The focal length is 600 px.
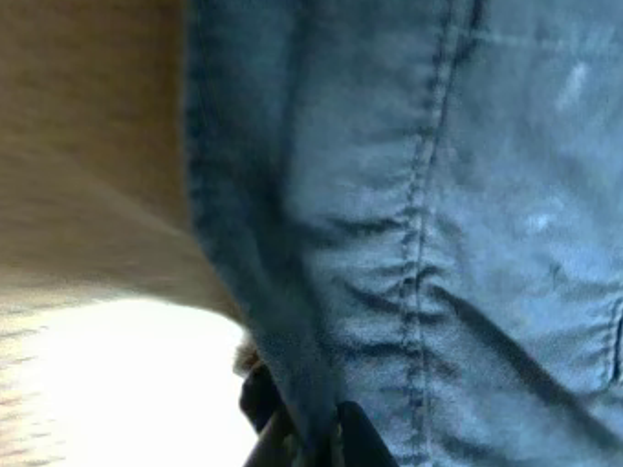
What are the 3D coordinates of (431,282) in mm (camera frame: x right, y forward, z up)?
(22, 111, -9)

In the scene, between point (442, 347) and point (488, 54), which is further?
point (442, 347)

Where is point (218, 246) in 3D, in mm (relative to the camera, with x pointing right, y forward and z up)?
(-15, 98, -2)

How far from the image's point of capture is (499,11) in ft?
0.309

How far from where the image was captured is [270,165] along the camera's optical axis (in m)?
0.095

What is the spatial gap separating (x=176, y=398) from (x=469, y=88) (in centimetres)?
7.5

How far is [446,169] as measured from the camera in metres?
0.103

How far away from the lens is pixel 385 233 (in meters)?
0.105

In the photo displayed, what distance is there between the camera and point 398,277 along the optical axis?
0.109 m

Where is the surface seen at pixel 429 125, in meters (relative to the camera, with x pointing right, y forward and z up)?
(0.020, 0.099, 0.018)

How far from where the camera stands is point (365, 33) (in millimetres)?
90

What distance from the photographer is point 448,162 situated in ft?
0.336

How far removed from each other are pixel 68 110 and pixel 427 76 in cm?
5.5

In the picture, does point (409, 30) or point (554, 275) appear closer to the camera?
point (409, 30)

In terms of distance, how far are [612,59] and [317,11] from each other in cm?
5.5

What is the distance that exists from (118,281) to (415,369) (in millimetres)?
59

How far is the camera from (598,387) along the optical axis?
14.1 centimetres

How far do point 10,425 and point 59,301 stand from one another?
0.026 m

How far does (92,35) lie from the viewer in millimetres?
78

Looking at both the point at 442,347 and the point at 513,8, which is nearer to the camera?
the point at 513,8

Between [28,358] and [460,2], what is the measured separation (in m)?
0.089
